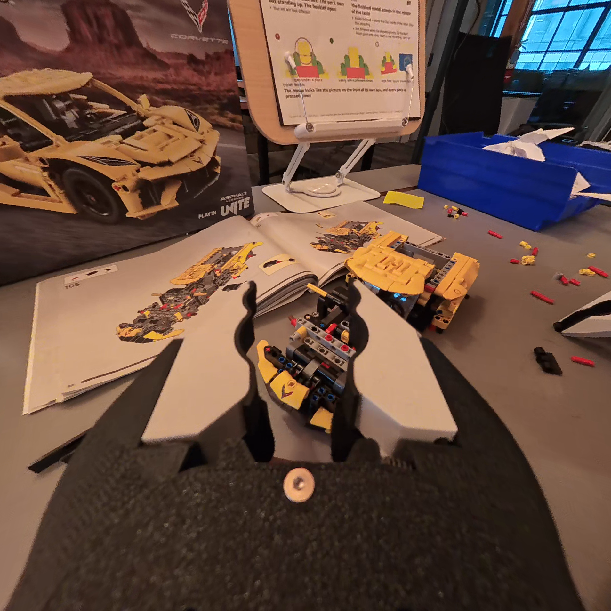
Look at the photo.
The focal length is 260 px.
How far away from the viewer does the spot at (571, 362) sit? Use a full sentence.
From the viewpoint of this photo, the spot at (571, 362) is 23.9 cm away.
From the camera's point of view, is the spot at (92, 13) or the spot at (90, 400) farther away? Use a full sentence.
Of the spot at (90, 400) and the spot at (92, 13), the one with the larger depth is the spot at (92, 13).
Distance between the spot at (484, 261) and the spot at (540, 27) please
Use a full sentence.
The vector from the spot at (484, 261) to the spot at (540, 27) has a length of 731.8 cm.
I want to know how far the spot at (472, 41) is from the camera. Tell me briefly.
The spot at (472, 41) is at a depth of 110.3 cm.
What's the as-the-crow-flies distance from the spot at (571, 362) to the spot at (90, 400)? Reply in plain English.
Straight-line distance, the spot at (571, 362) to the spot at (90, 400): 41.4 cm.
Along the optical axis, what's the offset from the spot at (444, 111) to the spot at (540, 27)? Use a full sentence.
The difference in camera distance, the spot at (540, 27) minus the spot at (444, 111), is 331.9 cm.
Estimate the distance from the camera to the spot at (484, 261). Use a full sentence.
In this image, the depth of the spot at (484, 261) is roughly 36.9 cm.
Tell me the distance between the spot at (472, 41) and the spot at (92, 13). Use a full sentence.
The vector from the spot at (472, 41) to the spot at (92, 13) has a length of 151.5 cm.
